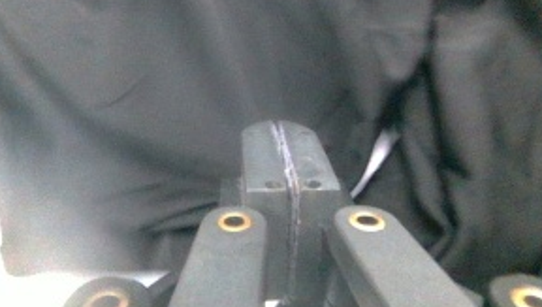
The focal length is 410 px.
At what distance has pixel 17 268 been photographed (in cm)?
10.7

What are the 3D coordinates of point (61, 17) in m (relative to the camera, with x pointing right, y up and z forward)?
(-0.083, 0.054, 0.152)

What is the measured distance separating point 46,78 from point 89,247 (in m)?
0.069

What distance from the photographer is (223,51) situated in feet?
0.473

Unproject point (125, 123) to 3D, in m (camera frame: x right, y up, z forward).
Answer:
(-0.049, 0.010, 0.134)

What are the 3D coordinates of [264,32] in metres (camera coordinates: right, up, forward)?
(-0.003, 0.045, 0.150)

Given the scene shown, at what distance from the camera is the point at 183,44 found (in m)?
0.150

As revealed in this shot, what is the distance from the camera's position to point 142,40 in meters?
0.153

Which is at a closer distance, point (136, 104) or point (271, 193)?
point (271, 193)

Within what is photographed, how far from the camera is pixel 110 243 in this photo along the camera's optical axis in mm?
119

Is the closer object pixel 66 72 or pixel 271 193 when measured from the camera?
pixel 271 193

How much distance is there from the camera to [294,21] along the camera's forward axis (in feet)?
0.492

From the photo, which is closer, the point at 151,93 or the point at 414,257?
the point at 414,257

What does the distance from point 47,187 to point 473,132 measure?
12.9cm

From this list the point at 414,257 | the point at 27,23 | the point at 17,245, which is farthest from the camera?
the point at 27,23

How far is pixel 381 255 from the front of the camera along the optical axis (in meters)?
0.066

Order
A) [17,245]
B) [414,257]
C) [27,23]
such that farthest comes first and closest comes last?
[27,23]
[17,245]
[414,257]

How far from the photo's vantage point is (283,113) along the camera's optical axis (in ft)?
0.438

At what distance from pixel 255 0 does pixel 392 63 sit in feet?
0.192

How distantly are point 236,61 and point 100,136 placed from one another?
0.054 meters

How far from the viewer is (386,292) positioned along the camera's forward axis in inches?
2.34

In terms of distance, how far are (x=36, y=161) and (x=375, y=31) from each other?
0.124 m

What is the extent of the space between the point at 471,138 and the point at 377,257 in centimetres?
6.8
